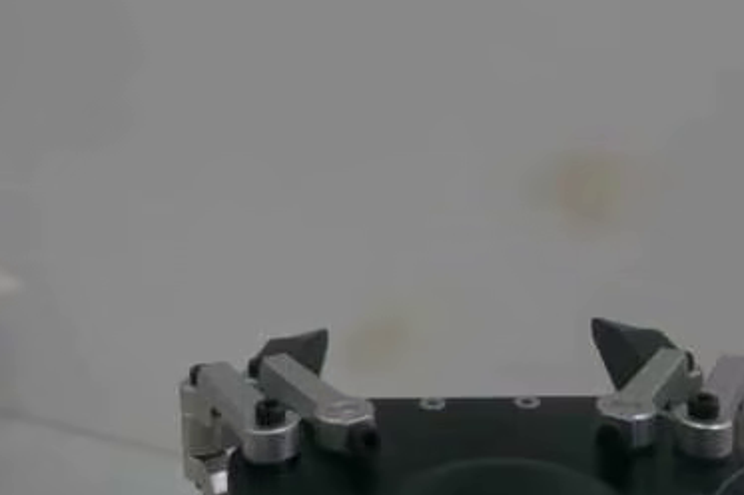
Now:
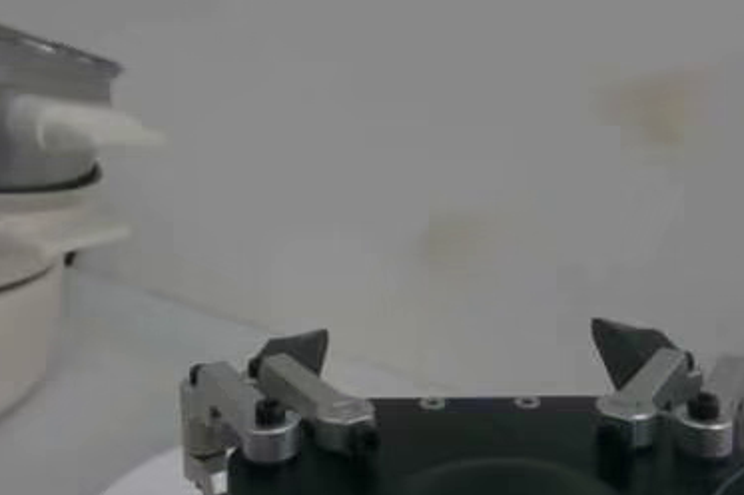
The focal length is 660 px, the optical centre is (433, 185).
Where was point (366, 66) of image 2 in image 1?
[277, 165]
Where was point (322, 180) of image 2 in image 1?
[237, 289]
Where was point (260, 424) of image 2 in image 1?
on the gripper
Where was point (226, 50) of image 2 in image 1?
[128, 157]
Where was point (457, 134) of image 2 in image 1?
[379, 230]
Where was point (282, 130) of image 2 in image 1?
[191, 238]
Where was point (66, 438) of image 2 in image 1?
out of view
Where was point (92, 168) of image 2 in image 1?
out of view
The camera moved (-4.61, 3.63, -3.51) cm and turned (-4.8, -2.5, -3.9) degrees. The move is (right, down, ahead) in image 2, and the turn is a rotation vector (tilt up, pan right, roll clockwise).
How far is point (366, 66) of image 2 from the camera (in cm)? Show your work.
In image 1: (277, 165)
Lens distortion: small
Corrected for the turn = (277, 165) rotated by (4.8, 2.5, 3.9) degrees = (310, 100)
Disparity in x = 310 - 366 = -56 px
Pixels from centre = 310 - 433 = -123 px
Depth = (focal length * move right - pixels from centre * move ahead) / disparity = (660 * (-4.61) - (-123) * (-3.51)) / (-56) = (-3042.6 - 431.73) / (-56) = -3474.33 / (-56) = 62.0 cm
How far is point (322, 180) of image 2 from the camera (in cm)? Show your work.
In image 1: (237, 289)
Lens distortion: small
Corrected for the turn = (237, 289) rotated by (4.8, 2.5, 3.9) degrees = (265, 220)
Disparity in x = 265 - 322 = -57 px
Pixels from centre = 265 - 433 = -168 px
Depth = (focal length * move right - pixels from centre * move ahead) / disparity = (660 * (-4.61) - (-168) * (-3.51)) / (-57) = (-3042.6 - 589.68) / (-57) = -3632.28 / (-57) = 63.7 cm
